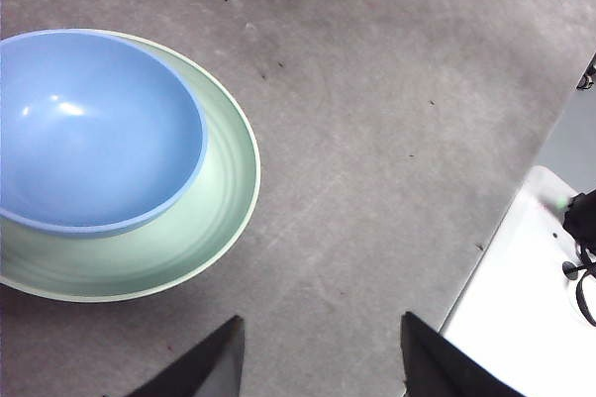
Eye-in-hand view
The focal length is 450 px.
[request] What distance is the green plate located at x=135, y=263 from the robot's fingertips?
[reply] 189 millimetres.
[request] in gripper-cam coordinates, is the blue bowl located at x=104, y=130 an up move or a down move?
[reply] Up.
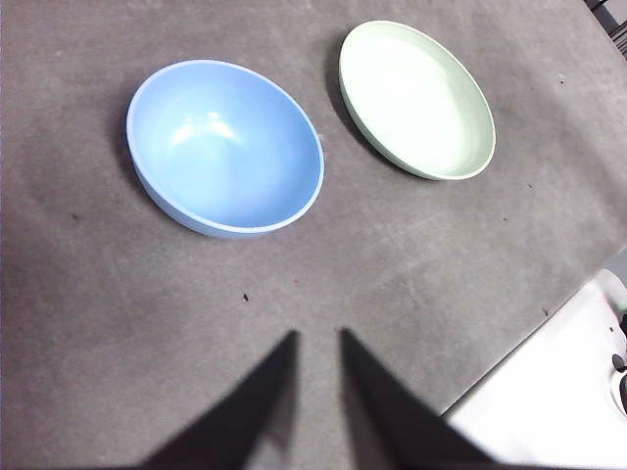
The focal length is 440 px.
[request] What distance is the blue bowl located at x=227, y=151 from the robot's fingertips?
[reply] 264 millimetres.
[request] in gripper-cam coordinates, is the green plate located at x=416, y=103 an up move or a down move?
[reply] Up.
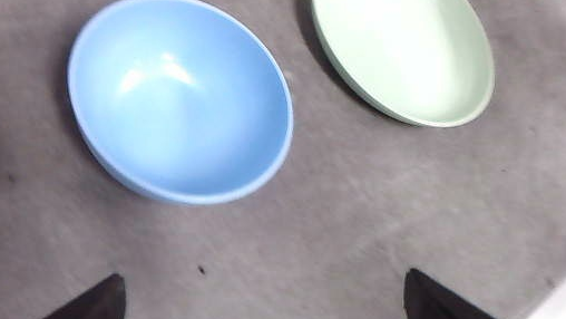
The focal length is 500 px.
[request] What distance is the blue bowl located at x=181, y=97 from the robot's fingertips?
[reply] 250 millimetres.
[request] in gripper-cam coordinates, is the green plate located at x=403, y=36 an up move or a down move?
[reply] Up.
